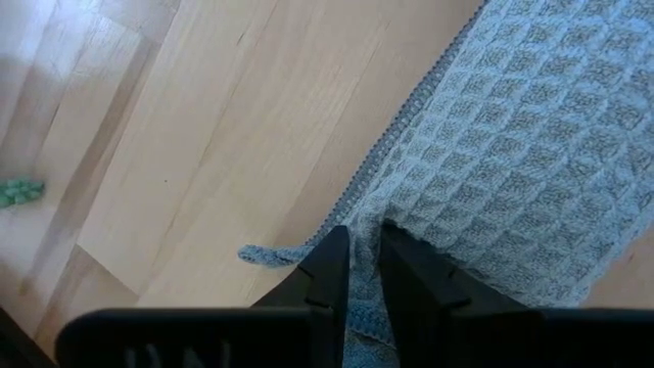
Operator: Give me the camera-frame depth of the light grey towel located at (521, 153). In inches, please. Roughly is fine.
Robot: 3 inches
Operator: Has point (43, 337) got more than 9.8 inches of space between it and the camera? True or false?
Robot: false
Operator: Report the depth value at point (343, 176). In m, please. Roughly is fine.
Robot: 0.12 meters
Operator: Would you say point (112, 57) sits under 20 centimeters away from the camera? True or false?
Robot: true
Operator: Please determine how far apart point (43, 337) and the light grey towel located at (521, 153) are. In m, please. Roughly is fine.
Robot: 0.23 meters
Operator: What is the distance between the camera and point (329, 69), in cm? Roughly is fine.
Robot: 12 centimeters
